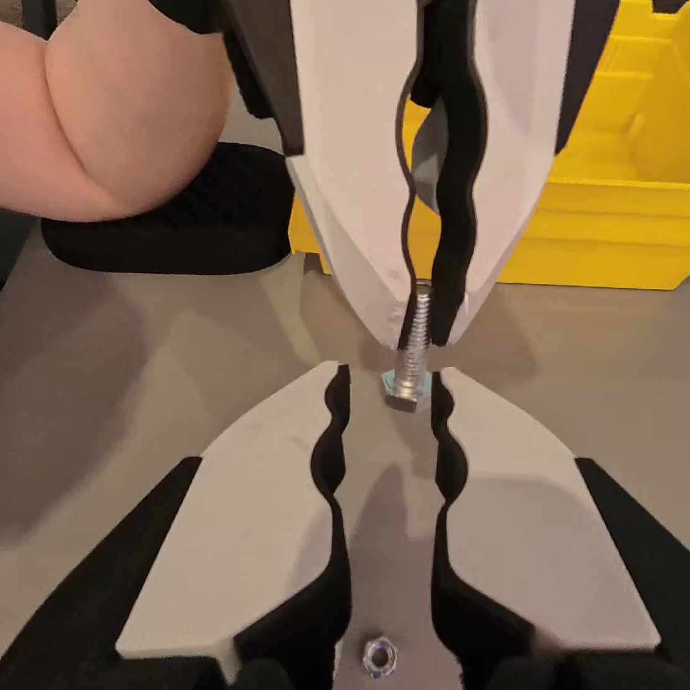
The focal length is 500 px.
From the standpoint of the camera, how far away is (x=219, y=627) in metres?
0.064

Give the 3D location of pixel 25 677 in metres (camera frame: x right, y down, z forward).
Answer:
(-0.037, 0.040, 0.061)

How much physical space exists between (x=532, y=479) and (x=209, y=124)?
312mm

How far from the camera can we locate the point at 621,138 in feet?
1.508

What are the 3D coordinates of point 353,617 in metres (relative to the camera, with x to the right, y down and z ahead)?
(0.006, 0.145, 0.252)

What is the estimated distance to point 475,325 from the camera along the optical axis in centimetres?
35.4

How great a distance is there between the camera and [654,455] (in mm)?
292

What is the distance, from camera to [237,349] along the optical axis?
351mm

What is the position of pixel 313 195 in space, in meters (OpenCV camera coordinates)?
(-0.006, -0.032, 0.118)

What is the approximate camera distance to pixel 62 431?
0.321 metres

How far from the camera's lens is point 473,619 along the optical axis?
2.54 inches

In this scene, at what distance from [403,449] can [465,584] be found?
0.789 feet

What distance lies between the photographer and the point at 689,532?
264 mm

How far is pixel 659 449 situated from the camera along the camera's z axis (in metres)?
0.294
